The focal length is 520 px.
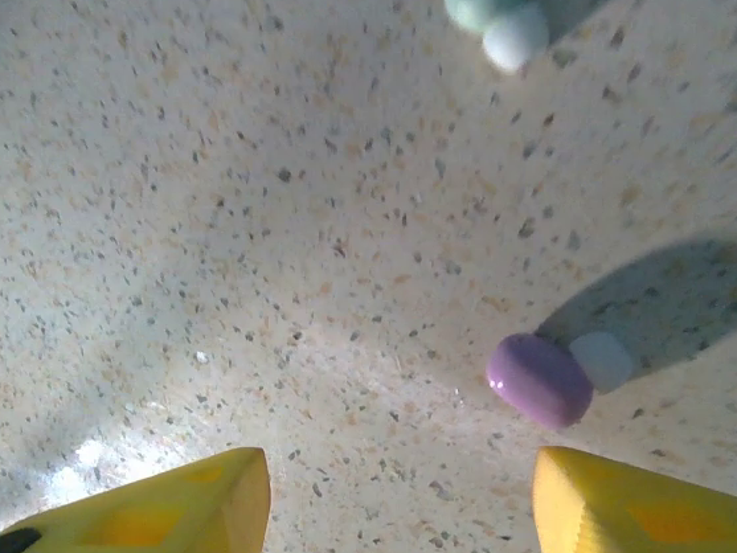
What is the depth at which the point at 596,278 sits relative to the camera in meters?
0.103

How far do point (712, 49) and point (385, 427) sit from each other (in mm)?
106

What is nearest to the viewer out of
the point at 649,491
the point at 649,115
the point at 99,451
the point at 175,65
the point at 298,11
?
the point at 649,491

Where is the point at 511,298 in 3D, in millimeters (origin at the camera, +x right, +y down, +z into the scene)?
(31, 5, 111)

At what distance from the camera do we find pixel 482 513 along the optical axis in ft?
0.400

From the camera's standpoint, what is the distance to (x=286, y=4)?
0.415 feet

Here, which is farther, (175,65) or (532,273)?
(175,65)

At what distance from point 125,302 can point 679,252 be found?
157mm

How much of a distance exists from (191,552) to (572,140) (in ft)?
0.310

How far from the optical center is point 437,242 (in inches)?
4.62

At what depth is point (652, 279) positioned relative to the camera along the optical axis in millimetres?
98

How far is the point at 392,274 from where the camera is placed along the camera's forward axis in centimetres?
12.4

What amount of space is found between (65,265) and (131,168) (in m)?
0.049

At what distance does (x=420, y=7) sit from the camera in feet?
0.365

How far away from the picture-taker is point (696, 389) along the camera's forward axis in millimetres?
97

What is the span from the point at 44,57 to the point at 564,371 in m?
0.182

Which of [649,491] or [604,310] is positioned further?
[604,310]

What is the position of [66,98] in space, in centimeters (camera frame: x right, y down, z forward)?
(-9.6, -5.7, 16.9)

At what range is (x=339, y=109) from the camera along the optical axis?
12.4 centimetres

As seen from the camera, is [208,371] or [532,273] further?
[208,371]

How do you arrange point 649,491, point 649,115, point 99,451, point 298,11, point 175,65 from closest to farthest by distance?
point 649,491, point 649,115, point 298,11, point 175,65, point 99,451

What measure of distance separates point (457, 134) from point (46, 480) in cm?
20.8

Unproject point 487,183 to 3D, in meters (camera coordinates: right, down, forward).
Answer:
(0.026, -0.020, 0.110)
